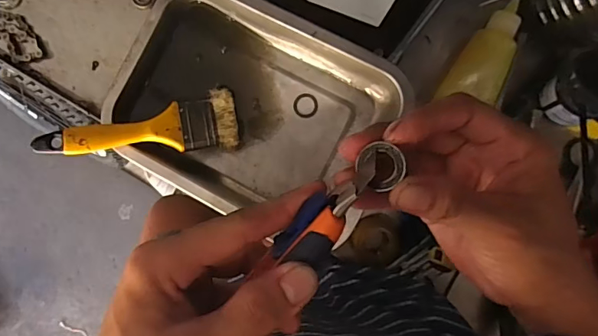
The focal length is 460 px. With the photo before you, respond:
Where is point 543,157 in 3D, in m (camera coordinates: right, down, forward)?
(0.129, -0.006, 0.262)

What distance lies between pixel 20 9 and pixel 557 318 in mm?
523

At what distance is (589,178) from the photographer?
50.4 centimetres

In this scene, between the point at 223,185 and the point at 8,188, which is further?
the point at 8,188

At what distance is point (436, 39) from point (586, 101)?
139 mm

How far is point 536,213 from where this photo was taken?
255mm

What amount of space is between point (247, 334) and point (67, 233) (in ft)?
4.331

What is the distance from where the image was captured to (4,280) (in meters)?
1.346

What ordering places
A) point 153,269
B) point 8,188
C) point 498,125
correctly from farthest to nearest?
point 8,188 > point 498,125 > point 153,269

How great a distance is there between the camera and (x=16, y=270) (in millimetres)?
1336

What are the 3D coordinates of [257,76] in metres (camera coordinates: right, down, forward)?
(-0.042, -0.091, 0.454)

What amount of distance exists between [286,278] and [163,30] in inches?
12.10

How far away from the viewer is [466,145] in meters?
0.276

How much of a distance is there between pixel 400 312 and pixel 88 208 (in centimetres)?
116.9

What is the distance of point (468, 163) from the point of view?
11.04 inches

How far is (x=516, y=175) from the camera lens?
0.259 m

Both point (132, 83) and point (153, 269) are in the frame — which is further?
point (132, 83)

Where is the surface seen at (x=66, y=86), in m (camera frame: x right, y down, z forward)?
(-0.240, -0.083, 0.450)

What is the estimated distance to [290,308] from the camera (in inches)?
8.70

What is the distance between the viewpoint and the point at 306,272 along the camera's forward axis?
0.225 metres

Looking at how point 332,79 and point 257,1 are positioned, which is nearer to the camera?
point 257,1

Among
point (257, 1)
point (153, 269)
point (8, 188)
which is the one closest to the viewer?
point (153, 269)

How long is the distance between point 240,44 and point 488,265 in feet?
0.978
